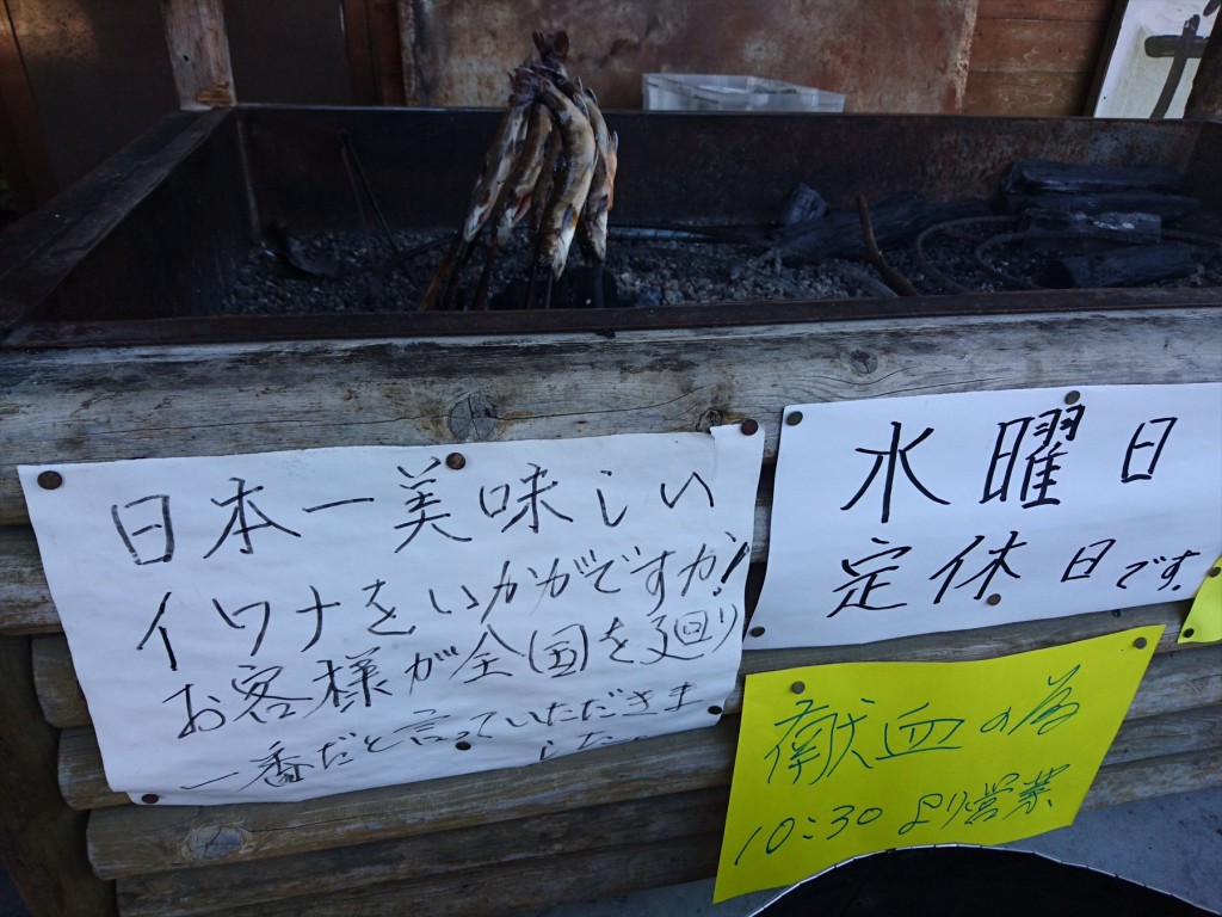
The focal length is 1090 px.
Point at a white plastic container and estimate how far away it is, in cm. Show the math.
Pixel: (730, 93)
Endpoints: (643, 88), (844, 100)
Span in the image = √((844 - 643)² + (100 - 88)²) = 201 px
True span ≈ 28.6 cm
Distance from the camera = focal length × true span / span in the image = 1090 × 28.6 / 201 = 155.1 cm
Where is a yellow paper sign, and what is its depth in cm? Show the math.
Pixel: (919, 756)
Endpoints: (728, 811), (1135, 690)
Span in the image = √((1135 - 728)² + (811 - 690)²) = 425 px
True span ≈ 34.2 cm
Distance from the camera = focal length × true span / span in the image = 1090 × 34.2 / 425 = 87.7 cm
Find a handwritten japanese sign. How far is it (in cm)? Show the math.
Pixel: (393, 604)
Endpoints: (68, 634), (747, 567)
Span in the image = √((747 - 68)² + (634 - 567)²) = 682 px
True span ≈ 44.1 cm
Distance from the camera = focal length × true span / span in the image = 1090 × 44.1 / 682 = 70.5 cm
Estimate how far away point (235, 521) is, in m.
0.649
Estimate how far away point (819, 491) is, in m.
0.727
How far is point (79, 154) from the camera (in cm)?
187.1
